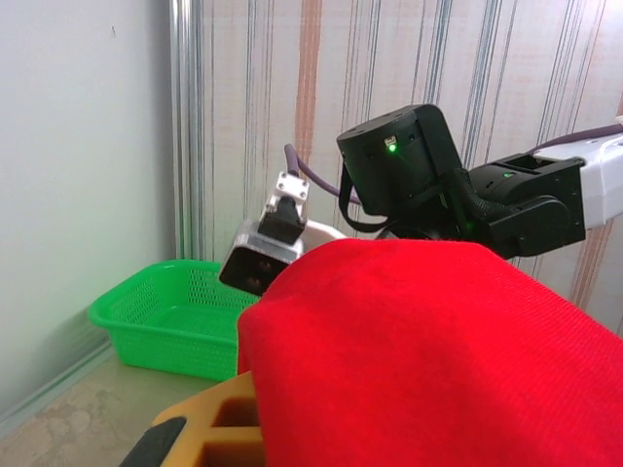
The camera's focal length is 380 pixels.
### Can you tell how far the surface at 100,55 is from the camera? Use a full sentence.
From where the picture was taken, the surface at 100,55 is about 25.2 inches away.

### Next: the surface at 18,368 or the surface at 146,139, which is closer to the camera? Use a full sentence.
Between the surface at 18,368 and the surface at 146,139, the one more in the foreground is the surface at 18,368.

### What's the camera depth reading for the surface at 153,116? Use a full sentence.
The camera sees the surface at 153,116 at a depth of 31.0 inches.

### depth from camera for the surface at 266,74
Use a full sentence.
The estimated depth of the surface at 266,74 from the camera is 28.4 inches.

### Tell me how far it is between the surface at 100,55 and the surface at 483,95. Use a full sentence.
The distance of the surface at 100,55 from the surface at 483,95 is about 25.7 inches.

### Tell me which of the surface at 483,95 and the surface at 119,242 sits nearer to the lens. Use a full sentence.
Comparing the surface at 483,95 with the surface at 119,242, the nearer to the camera is the surface at 483,95.

